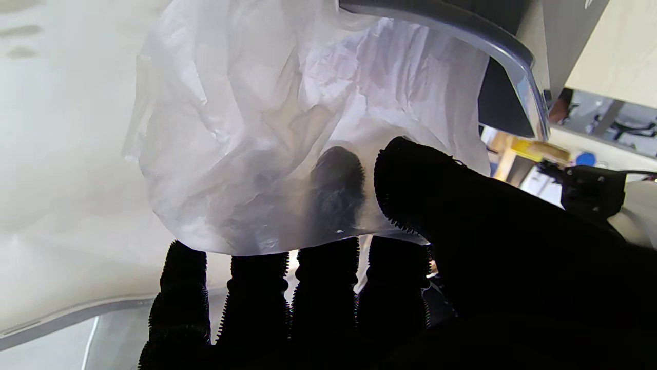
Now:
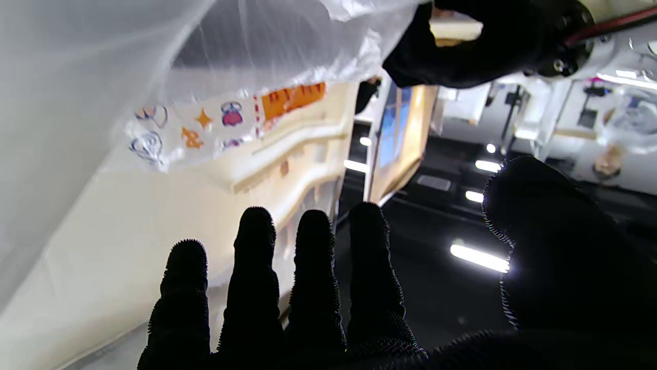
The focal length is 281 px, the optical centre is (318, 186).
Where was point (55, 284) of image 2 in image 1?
[152, 221]
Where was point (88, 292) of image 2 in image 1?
[169, 241]
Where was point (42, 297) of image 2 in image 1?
[137, 228]
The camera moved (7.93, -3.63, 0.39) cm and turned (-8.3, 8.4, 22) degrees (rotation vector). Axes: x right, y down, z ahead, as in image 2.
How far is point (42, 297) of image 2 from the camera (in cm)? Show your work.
In image 1: (137, 228)
Lens distortion: too large to triangulate
Estimated depth ≈ 33.9 cm
